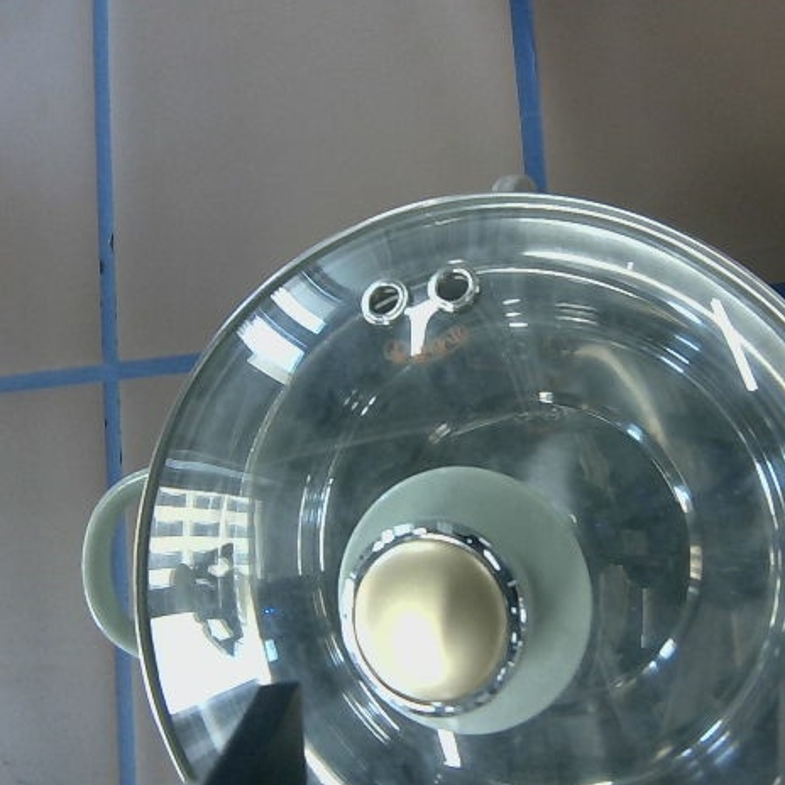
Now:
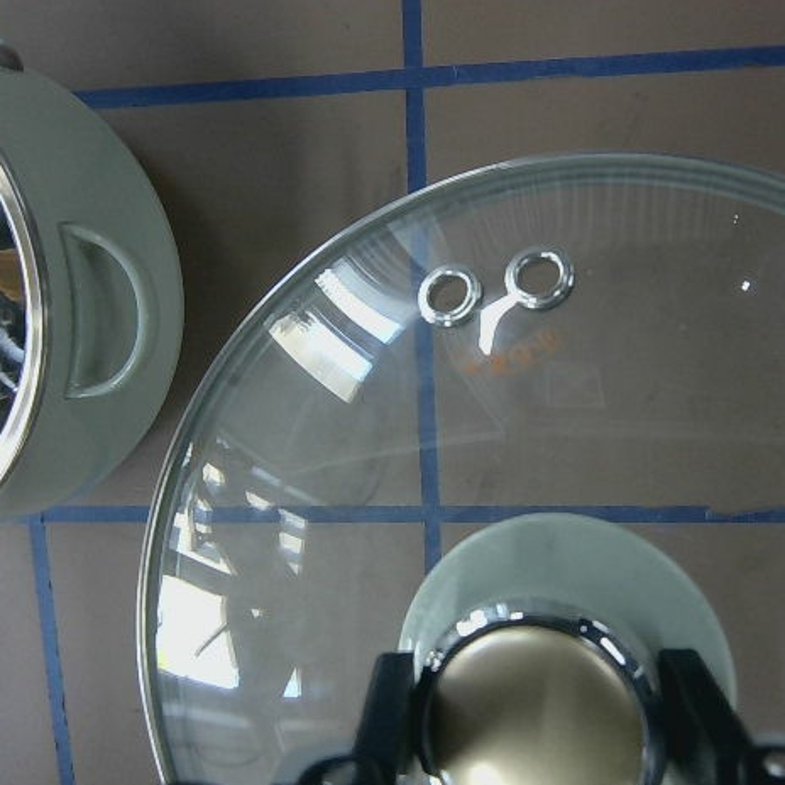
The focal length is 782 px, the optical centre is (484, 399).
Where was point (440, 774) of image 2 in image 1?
moved
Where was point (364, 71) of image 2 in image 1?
out of view
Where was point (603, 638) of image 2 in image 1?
moved
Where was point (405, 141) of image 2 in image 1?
out of view
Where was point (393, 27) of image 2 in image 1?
out of view
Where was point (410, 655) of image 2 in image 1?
moved
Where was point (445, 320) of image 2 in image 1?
moved
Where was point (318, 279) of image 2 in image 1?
moved
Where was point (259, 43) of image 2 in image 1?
out of view
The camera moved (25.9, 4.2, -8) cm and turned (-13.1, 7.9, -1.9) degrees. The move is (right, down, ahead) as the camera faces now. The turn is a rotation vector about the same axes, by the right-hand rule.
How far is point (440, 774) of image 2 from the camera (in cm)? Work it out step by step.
Same point in image 1: it moved, so can't triangulate
Estimated depth ≈ 13.1 cm
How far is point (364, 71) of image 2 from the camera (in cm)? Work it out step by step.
Same point in image 1: out of view, so can't triangulate
Estimated depth ≈ 41.5 cm
